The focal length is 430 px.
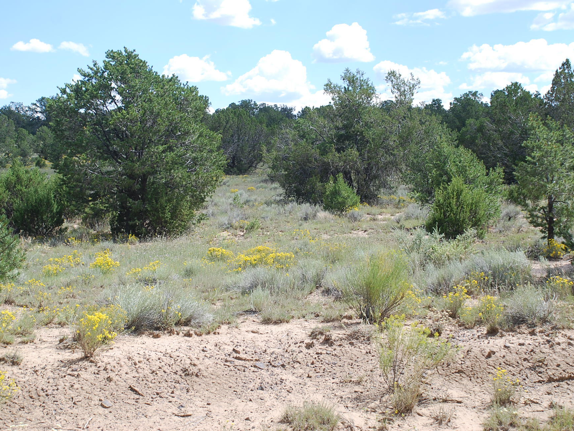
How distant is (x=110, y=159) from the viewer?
13.0 m

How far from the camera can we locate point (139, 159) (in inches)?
515

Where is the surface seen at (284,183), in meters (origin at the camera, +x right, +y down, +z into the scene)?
(-0.11, -1.63, 21.96)

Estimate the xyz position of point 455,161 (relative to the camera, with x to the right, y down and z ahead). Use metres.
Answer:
(5.41, -1.73, 13.99)

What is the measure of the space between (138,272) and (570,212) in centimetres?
795

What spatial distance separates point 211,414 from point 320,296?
361 centimetres

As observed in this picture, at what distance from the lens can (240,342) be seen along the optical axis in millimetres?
5262

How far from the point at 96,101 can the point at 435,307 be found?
11.5 metres

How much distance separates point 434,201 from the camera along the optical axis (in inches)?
573

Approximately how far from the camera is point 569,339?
494 cm

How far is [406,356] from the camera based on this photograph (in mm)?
4351

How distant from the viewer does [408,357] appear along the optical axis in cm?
431

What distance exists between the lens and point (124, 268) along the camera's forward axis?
862 centimetres

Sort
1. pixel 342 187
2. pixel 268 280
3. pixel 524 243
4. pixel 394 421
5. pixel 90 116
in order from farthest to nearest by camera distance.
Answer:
pixel 342 187, pixel 90 116, pixel 524 243, pixel 268 280, pixel 394 421

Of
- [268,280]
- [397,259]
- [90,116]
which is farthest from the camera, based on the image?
[90,116]

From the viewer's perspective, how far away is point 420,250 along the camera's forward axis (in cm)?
920

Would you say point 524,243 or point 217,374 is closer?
point 217,374

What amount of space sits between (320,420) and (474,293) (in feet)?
13.8

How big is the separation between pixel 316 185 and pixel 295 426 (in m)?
16.9

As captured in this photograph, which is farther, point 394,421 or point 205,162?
point 205,162

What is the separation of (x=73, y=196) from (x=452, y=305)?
37.2ft

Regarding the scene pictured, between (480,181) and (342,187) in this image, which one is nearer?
(480,181)

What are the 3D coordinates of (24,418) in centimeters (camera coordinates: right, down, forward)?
(-231, 179, 375)
